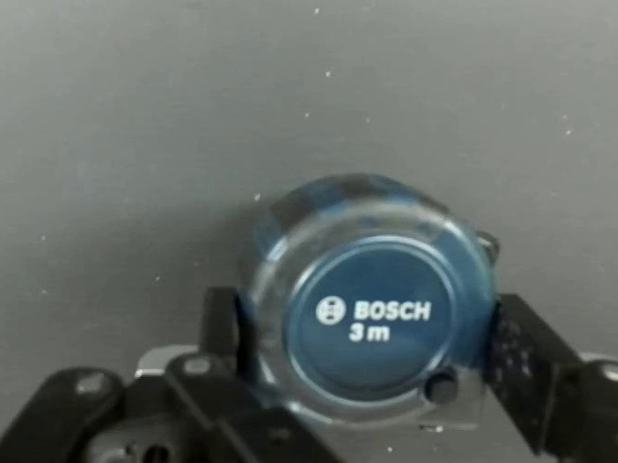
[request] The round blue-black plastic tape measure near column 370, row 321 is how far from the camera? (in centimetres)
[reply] 15.1 centimetres
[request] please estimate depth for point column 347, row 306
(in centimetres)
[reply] 14.9 centimetres
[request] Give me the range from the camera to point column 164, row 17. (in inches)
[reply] 7.4 inches
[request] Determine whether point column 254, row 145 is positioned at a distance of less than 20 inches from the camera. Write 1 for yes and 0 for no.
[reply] 1
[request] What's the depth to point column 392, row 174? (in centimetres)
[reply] 20.9 centimetres
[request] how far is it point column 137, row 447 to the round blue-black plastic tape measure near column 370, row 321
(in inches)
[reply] 2.4 inches
